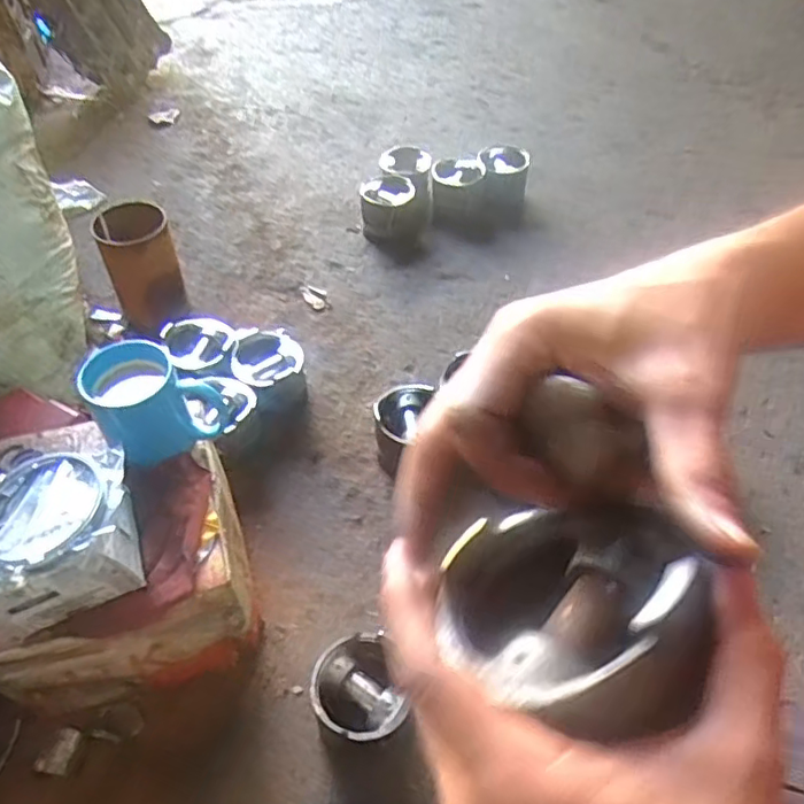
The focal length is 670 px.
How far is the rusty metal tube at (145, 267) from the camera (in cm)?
97.4
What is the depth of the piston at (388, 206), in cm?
117.6
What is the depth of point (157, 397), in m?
0.60
